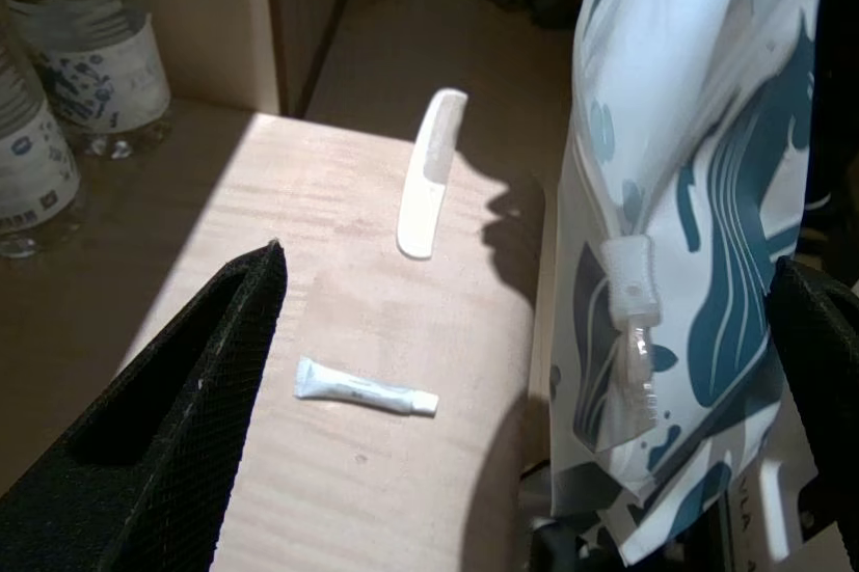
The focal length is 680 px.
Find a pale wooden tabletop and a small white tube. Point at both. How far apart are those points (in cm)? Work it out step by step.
Pale wooden tabletop: at (309, 493), depth ≈ 31.1 cm
Small white tube: at (366, 387), depth ≈ 33.7 cm
Gap in the image plane ≈ 5.1 cm
Depth gap = 33.7 - 31.1 = 2.6 cm
Distance = √(gap in the image plane² + depth gap²) = √(5.1² + 2.6²) = 5.7 cm
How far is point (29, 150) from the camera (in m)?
0.323
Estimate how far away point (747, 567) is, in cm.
41.7
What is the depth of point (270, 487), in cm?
31.1
